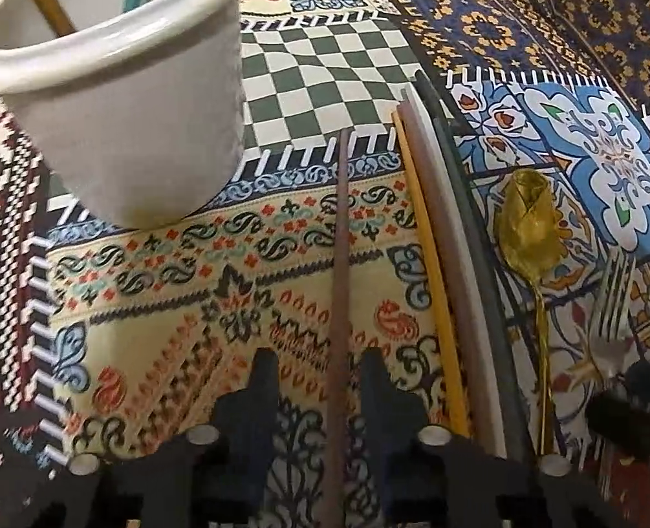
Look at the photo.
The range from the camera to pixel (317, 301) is 5.6 inches.
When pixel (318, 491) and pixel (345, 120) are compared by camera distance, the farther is pixel (345, 120).
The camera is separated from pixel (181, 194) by 5.5 inches.
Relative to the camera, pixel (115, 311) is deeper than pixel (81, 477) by 2.9 inches.
